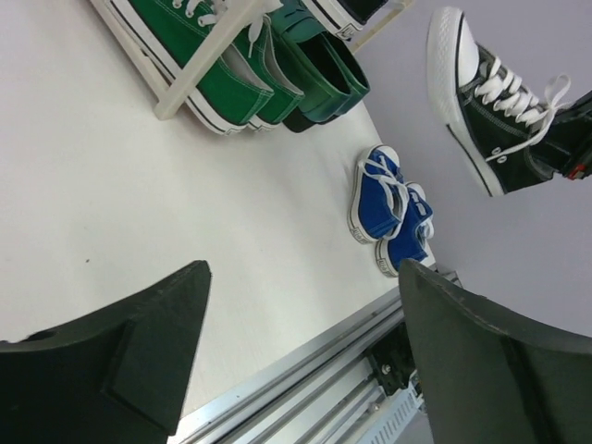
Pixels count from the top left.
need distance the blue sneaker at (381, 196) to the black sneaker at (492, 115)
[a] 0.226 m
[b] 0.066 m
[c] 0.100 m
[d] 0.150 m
[a] 0.226 m
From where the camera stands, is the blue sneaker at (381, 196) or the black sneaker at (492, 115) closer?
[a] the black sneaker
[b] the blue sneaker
[a] the black sneaker
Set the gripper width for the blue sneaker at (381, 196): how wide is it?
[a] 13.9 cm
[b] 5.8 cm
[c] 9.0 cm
[c] 9.0 cm
